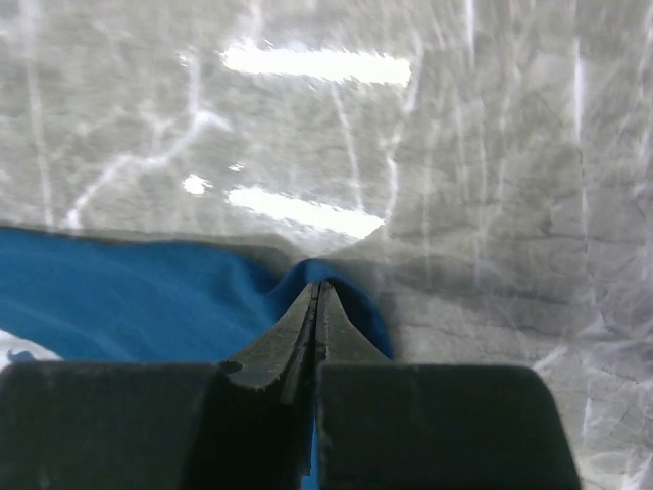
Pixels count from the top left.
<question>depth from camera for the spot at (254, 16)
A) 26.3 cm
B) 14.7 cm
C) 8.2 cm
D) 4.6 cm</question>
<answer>B)</answer>
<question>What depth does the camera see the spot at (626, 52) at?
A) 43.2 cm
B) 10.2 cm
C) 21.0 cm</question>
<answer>B)</answer>
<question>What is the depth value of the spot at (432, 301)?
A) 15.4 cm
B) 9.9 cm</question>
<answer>A)</answer>
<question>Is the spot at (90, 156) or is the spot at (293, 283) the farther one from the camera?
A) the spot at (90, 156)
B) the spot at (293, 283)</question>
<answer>A)</answer>
